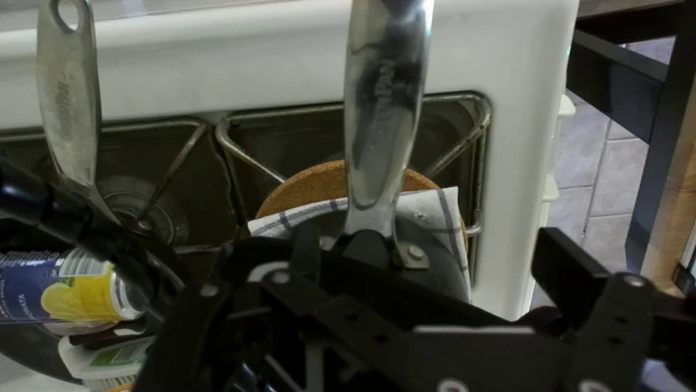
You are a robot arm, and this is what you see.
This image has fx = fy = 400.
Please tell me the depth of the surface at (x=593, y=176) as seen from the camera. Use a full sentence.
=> The surface at (x=593, y=176) is at a depth of 126.9 centimeters.
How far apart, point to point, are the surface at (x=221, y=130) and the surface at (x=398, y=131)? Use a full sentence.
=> Measured point to point, the surface at (x=221, y=130) and the surface at (x=398, y=131) are 18.8 centimeters apart.
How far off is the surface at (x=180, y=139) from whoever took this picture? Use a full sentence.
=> The surface at (x=180, y=139) sits 32.9 centimeters from the camera.
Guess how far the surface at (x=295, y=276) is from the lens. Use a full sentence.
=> Seen from the camera, the surface at (x=295, y=276) lies at a depth of 11.5 centimeters.
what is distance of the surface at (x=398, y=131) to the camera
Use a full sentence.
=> The camera is separated from the surface at (x=398, y=131) by 14.9 centimeters.
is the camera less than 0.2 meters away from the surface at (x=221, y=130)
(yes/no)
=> No.
